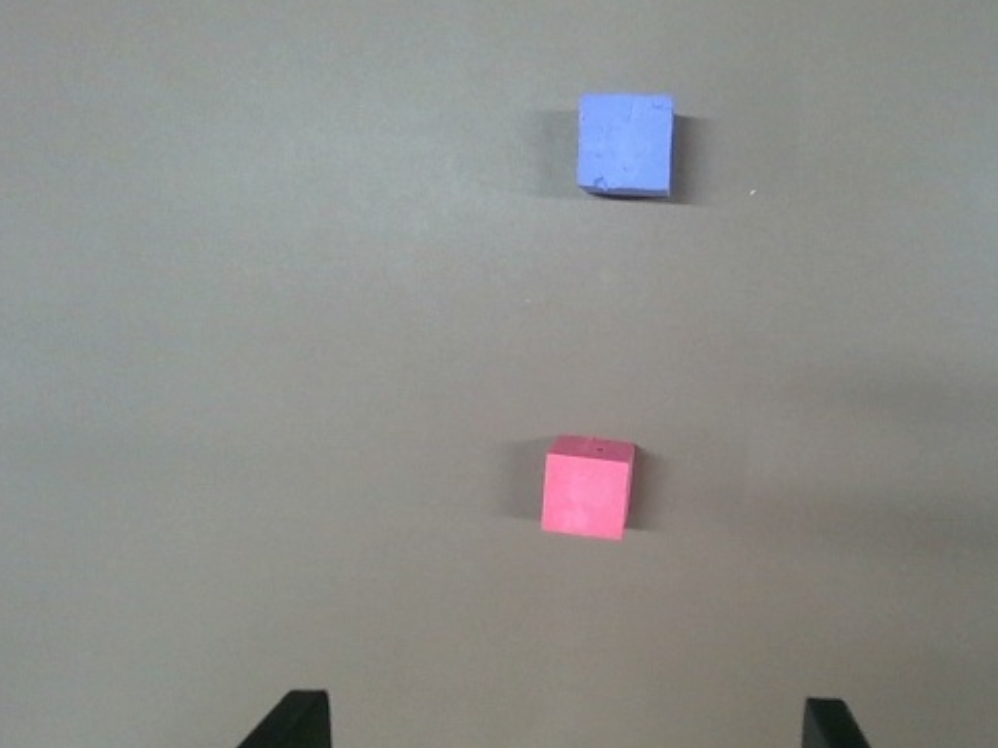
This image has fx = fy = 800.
Can you confirm whether the block at 622,127 is wider than 10 cm? True or false? False.
Ignoring horizontal offset, is the red-pink cube at 585,484 down or up from the block at 622,127 in the frame? Down.
